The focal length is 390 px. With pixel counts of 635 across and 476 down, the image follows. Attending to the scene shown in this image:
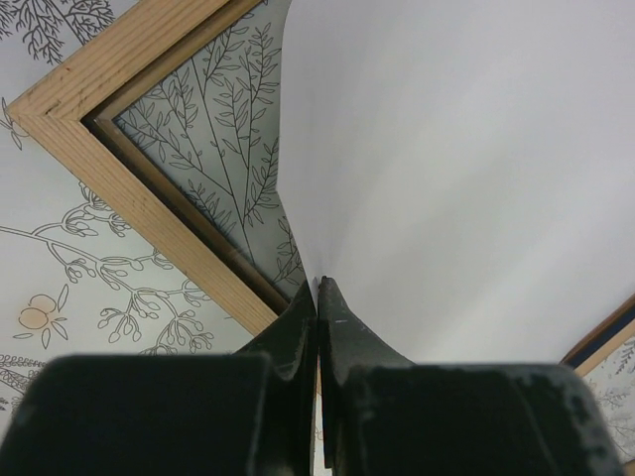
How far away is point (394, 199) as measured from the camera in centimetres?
19.5

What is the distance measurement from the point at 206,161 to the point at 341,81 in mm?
67

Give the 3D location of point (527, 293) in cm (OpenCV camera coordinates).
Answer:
(13.2, 3.5, 25.0)

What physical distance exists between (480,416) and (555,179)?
0.233 metres

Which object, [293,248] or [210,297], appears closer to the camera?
[210,297]

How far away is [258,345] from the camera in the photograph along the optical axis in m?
0.085

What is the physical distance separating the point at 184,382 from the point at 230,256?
5.93 inches

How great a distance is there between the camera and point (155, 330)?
18.4cm

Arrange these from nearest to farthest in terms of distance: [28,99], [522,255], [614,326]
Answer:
[28,99] < [522,255] < [614,326]

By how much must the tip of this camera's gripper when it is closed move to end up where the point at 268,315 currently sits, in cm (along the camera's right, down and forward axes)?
(-2.3, 1.6, 3.1)

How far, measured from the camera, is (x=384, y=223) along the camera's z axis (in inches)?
7.79

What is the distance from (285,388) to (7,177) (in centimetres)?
15.6

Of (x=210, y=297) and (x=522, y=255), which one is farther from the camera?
(x=522, y=255)

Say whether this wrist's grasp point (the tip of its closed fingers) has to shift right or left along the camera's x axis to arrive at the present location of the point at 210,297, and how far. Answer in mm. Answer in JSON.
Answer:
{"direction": "left", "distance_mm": 47}

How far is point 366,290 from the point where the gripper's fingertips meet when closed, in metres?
0.065

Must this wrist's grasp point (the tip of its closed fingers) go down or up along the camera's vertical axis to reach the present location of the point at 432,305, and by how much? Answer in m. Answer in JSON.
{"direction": "down", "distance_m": 0.020}

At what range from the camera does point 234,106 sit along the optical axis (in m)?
0.160

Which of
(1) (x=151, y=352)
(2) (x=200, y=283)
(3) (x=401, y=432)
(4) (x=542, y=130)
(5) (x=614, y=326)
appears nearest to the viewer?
(3) (x=401, y=432)

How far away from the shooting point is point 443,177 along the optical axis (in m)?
0.199

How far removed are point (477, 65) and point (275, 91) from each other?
98 mm

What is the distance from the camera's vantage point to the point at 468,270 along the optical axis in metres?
0.227

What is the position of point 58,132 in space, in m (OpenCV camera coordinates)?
(-0.088, -0.036, 0.128)

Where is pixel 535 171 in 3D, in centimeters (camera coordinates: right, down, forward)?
(11.9, -3.8, 21.7)

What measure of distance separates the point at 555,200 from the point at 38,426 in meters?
0.259

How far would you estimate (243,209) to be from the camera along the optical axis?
0.580ft

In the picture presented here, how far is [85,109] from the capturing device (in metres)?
0.128

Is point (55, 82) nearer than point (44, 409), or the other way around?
point (44, 409)
